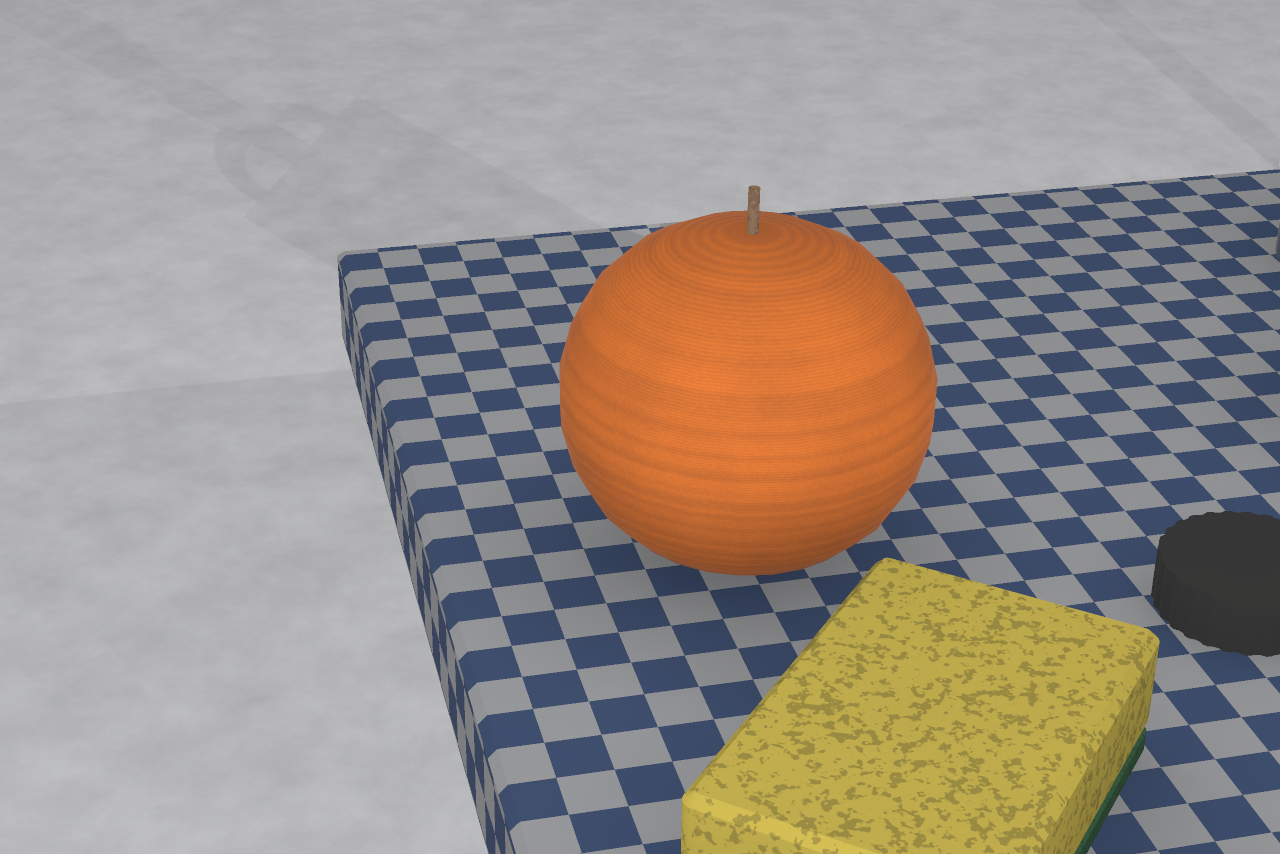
Which sits closer to the camera, pixel x=129, y=777 or pixel x=623, y=345, in this frame?
pixel x=623, y=345
Between pixel x=876, y=12 and pixel x=936, y=137, which is further from where the shot was taken?
pixel x=876, y=12
If I'm looking through this camera, how far away is pixel x=625, y=330? No need to be exact.
about 46 centimetres
